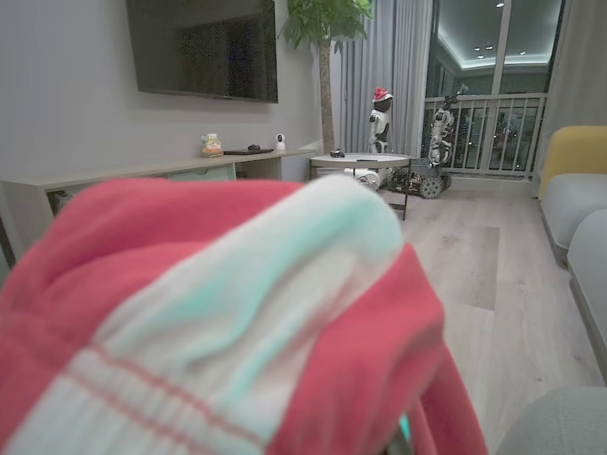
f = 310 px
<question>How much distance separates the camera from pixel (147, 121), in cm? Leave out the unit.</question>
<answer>180.0</answer>
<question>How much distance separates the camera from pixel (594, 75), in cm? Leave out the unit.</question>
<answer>265.8</answer>
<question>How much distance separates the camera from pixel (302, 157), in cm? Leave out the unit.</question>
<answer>252.2</answer>
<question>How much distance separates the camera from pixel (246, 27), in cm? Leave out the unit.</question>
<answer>228.4</answer>
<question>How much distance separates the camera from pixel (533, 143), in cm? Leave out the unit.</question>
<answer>322.1</answer>
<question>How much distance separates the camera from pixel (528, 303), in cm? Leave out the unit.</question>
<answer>123.1</answer>
